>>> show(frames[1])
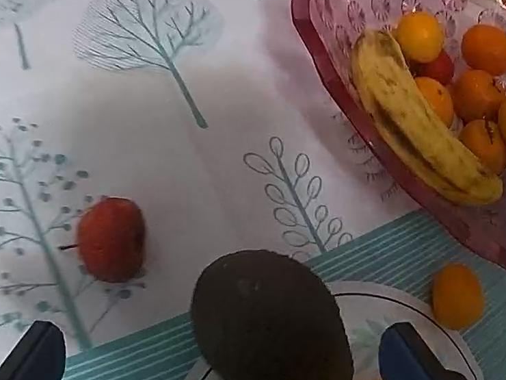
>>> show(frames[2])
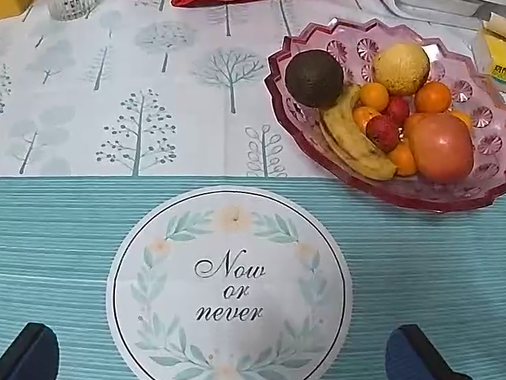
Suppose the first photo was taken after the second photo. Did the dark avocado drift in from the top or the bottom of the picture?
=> The top
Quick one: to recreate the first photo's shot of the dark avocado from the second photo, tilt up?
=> Yes
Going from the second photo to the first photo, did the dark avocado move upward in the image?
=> No
